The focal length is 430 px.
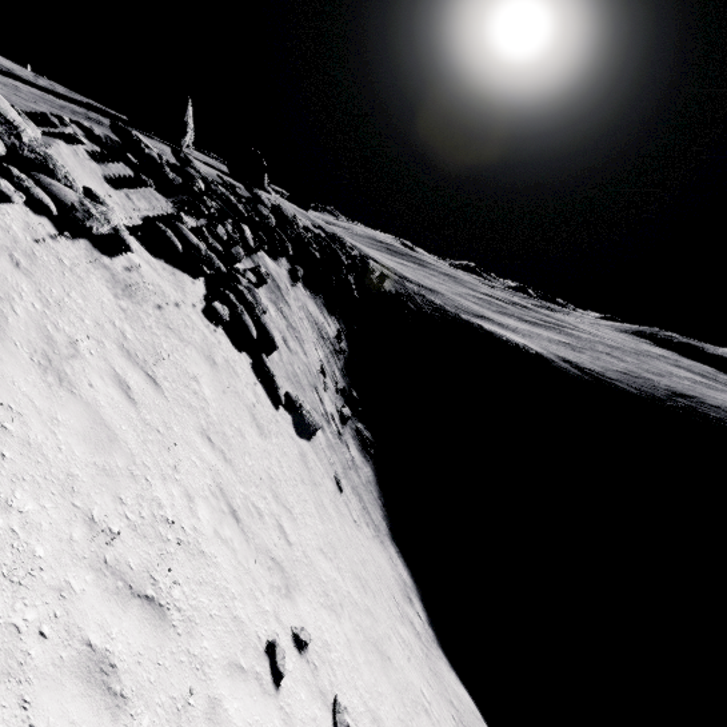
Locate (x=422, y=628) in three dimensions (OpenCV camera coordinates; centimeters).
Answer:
(220, 1022, 1721)

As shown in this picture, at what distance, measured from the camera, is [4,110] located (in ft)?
25.9

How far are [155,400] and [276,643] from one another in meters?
4.60

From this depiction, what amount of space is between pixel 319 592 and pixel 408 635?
7164 millimetres

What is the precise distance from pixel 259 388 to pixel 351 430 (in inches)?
346

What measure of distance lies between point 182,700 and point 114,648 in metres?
1.10

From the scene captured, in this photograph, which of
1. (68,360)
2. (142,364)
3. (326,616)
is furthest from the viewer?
(326,616)

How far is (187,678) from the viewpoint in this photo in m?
5.02

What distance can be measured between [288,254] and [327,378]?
7926 millimetres

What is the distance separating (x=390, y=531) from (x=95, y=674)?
17.1m

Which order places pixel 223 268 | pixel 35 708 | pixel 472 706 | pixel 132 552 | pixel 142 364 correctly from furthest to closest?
1. pixel 472 706
2. pixel 223 268
3. pixel 142 364
4. pixel 132 552
5. pixel 35 708

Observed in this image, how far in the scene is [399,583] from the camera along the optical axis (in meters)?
17.8

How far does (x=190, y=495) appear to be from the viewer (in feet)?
23.4

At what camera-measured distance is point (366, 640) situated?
39.0ft

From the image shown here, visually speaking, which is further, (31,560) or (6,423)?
(6,423)

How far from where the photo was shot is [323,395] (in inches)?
779

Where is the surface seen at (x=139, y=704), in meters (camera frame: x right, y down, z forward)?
(-2.21, 3.34, 4.25)

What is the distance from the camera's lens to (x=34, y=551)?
3985 mm

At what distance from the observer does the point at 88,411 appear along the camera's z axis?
5.84 meters

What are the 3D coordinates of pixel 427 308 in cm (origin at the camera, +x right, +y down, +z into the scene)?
(655, -583, 4485)

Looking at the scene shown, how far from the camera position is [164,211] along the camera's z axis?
14.3 m

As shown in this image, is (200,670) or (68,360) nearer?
(200,670)

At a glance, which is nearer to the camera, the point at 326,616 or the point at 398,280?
the point at 326,616
